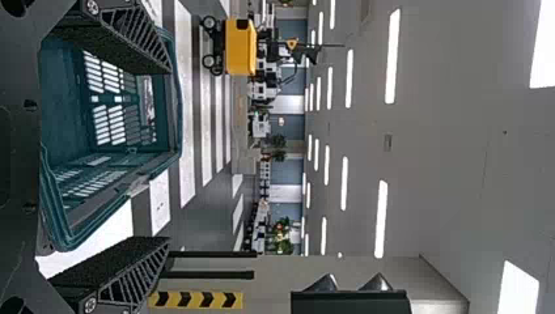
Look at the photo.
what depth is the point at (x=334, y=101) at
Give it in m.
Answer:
The distance between the lens and the point at (x=334, y=101) is 7.921 m.
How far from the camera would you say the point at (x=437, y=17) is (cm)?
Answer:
Seen from the camera, the point at (x=437, y=17) lies at a depth of 290.6 cm.
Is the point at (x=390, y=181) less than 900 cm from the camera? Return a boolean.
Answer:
true
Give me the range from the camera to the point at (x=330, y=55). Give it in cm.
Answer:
Along the camera's viewing axis, the point at (x=330, y=55) is 840.4 cm out.
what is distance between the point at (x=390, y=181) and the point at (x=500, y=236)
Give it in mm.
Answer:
Between the point at (x=390, y=181) and the point at (x=500, y=236), the distance is 1991 mm.
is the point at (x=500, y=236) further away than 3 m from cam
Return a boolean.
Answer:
false
